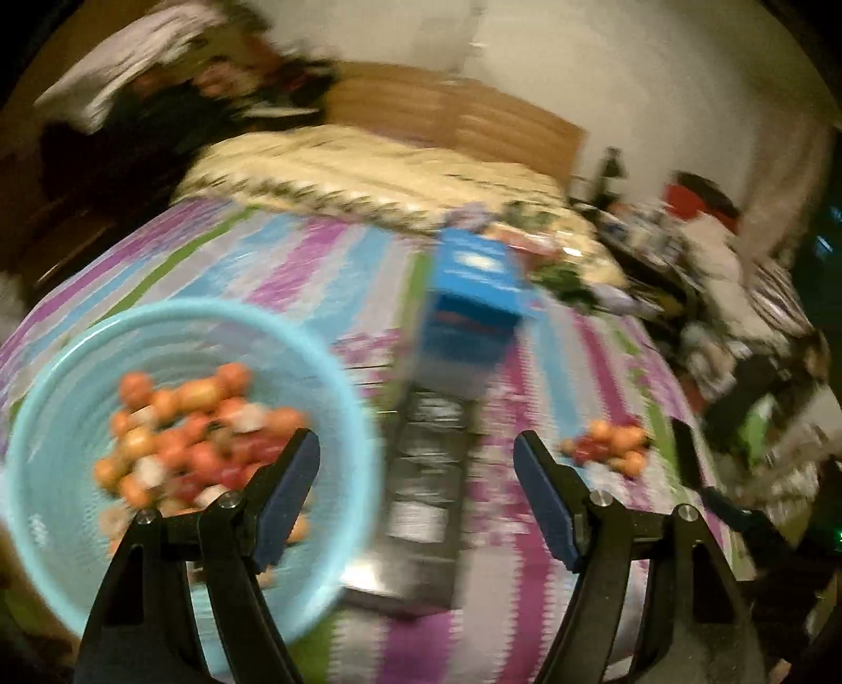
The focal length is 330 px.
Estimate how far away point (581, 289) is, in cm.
72.4
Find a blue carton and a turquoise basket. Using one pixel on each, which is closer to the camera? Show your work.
Blue carton: at (474, 293), depth ~ 24.8 cm
Turquoise basket: at (177, 340), depth ~ 28.3 cm
Comparison: 24.8 < 28.3
Answer: blue carton
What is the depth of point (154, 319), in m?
0.261
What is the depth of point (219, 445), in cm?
24.2
